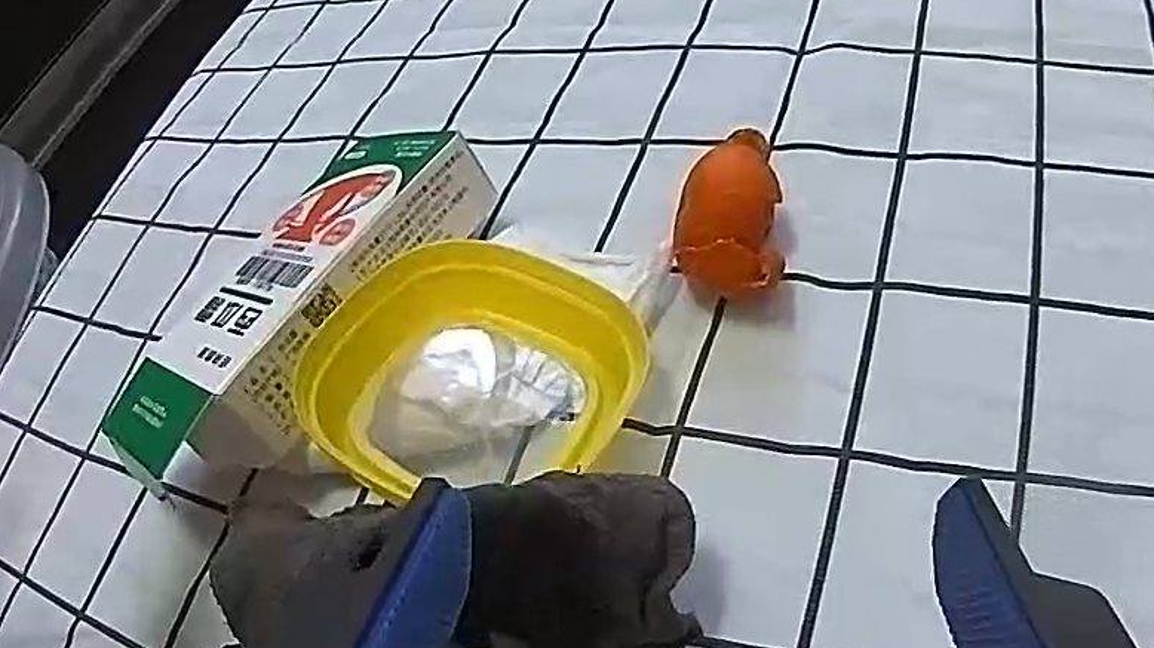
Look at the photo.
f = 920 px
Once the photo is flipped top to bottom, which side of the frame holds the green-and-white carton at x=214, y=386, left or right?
Left.

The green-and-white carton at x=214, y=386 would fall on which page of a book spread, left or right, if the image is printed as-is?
Left.

